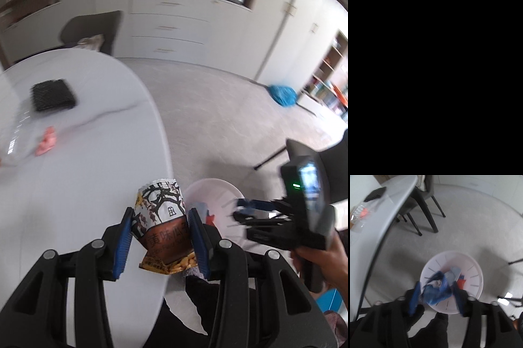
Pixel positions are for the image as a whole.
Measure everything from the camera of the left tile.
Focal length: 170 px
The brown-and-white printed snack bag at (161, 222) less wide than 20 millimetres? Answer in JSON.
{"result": false}

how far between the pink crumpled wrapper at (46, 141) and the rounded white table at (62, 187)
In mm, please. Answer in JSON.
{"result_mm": 96}

